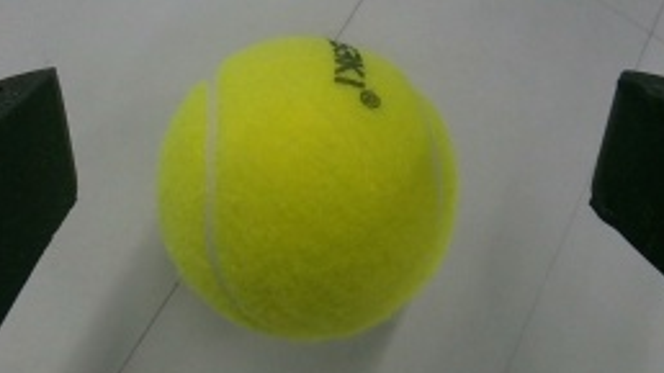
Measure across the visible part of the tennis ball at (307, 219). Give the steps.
Real size ≈ 5.9 cm
Edge pixels: (307, 37), (307, 338)
Size in pixels = 338 - 37 = 301 px
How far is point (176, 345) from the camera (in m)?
0.145
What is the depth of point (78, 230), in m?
0.147
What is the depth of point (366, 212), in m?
0.097
